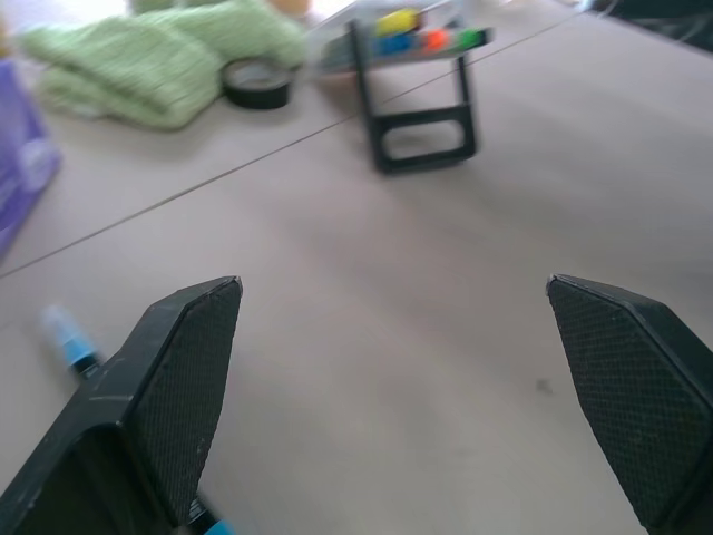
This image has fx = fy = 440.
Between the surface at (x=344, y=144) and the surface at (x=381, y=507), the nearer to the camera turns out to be the surface at (x=381, y=507).
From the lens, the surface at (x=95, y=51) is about 10.6 inches away.
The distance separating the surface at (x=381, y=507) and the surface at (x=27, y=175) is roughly 8.8 inches.
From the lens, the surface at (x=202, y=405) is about 3.0 inches away.
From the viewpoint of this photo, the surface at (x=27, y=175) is 8.4 inches away.
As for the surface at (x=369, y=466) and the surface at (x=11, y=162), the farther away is the surface at (x=11, y=162).
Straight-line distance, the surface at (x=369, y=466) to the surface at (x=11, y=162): 8.3 inches.
